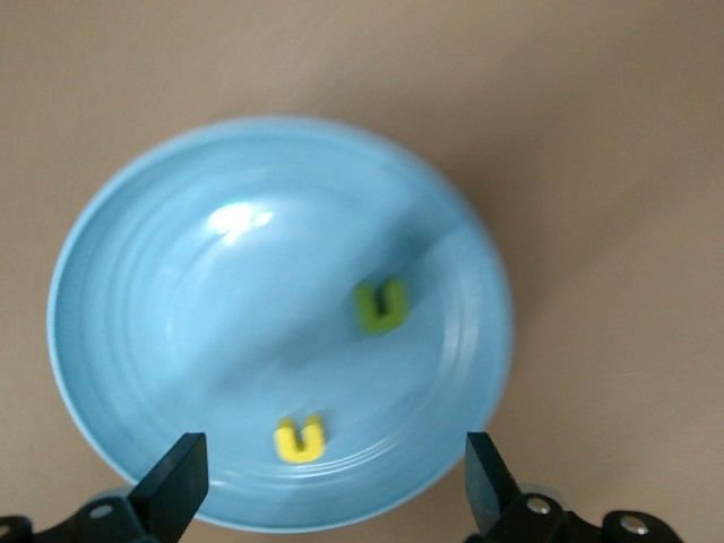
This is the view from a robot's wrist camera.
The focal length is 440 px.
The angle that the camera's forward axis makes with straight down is 17°.
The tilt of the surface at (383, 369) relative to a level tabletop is 4°.
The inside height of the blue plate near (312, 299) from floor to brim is 2.1 cm.
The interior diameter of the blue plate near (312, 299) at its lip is 18.9 cm.
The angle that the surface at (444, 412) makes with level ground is 33°.
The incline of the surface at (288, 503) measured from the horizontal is 33°.
